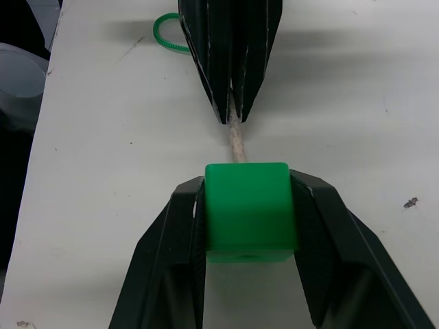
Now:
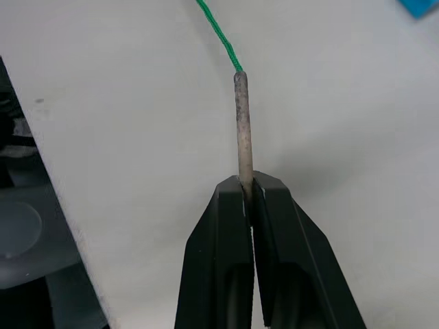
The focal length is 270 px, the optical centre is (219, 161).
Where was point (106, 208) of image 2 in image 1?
out of view
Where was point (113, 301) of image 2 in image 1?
out of view
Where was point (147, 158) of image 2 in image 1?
out of view
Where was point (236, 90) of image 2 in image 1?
out of view
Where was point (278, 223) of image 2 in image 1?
on the gripper
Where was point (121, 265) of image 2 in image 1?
out of view
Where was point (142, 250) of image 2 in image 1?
out of view
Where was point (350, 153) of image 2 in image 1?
out of view
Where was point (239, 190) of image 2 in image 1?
on the gripper
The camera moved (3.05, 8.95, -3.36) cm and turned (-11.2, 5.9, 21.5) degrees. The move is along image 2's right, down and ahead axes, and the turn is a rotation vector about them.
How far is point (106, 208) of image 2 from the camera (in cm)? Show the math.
Match in image 1: out of view, so can't triangulate
Estimated depth ≈ 12.5 cm
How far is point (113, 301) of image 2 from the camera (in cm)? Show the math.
Match in image 1: out of view, so can't triangulate
Estimated depth ≈ 11.6 cm
